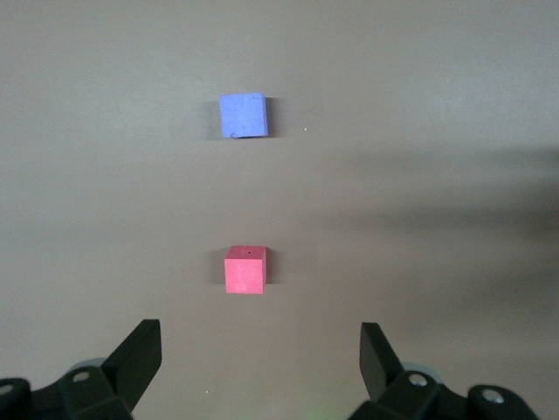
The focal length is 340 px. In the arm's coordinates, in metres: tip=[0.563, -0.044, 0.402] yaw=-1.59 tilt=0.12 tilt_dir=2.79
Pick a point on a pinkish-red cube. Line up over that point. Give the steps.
Pinkish-red cube: at (245, 262)
Going straight down, the gripper lands at: (285, 202)
Gap right in the picture ≈ -0.062 m
Gap up in the picture ≈ -0.085 m
Picture right, in the arm's axes = (cos(yaw), sin(yaw)) = (cos(-1.59), sin(-1.59)) = (-0.019, -1.000)
Picture up, in the arm's axes = (-sin(yaw), cos(yaw)) = (1.000, -0.019)
Move = gap right × picture right + gap up × picture up = -0.062 × (-0.019, -1.000) + (-0.085) × (1.000, -0.019) = (-0.084, 0.064) m
Target = tip + move = (0.563, -0.044) + (-0.084, 0.064) = (0.479, 0.020) m
Length of the move = √((-0.084)² + 0.064²) = 0.106 m
Lined up to begin with (within 0.02 m)? 0.106 ≥ 0.02, so no
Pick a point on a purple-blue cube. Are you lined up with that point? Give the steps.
Purple-blue cube: at (243, 109)
Going straight down, the gripper lands at: (285, 202)
Gap right in the picture ≈ -0.055 m
Gap up in the picture ≈ 0.143 m
Picture right, in the arm's axes = (cos(yaw), sin(yaw)) = (cos(-1.59), sin(-1.59)) = (-0.019, -1.000)
Picture up, in the arm's axes = (-sin(yaw), cos(yaw)) = (1.000, -0.019)
Move = gap right × picture right + gap up × picture up = -0.055 × (-0.019, -1.000) + 0.143 × (1.000, -0.019) = (0.144, 0.052) m
Target = tip + move = (0.563, -0.044) + (0.144, 0.052) = (0.707, 0.008) m
Length of the move = √(0.144² + 0.052²) = 0.153 m
Lined up (within 0.02 m)? 0.153 ≥ 0.02, so no
